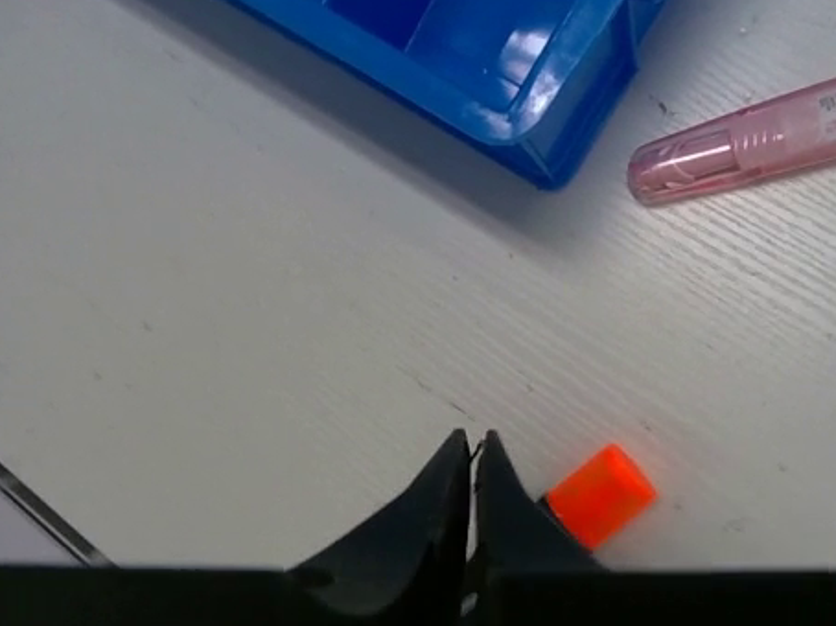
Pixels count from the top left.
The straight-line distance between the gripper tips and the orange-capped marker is 0.12 m.
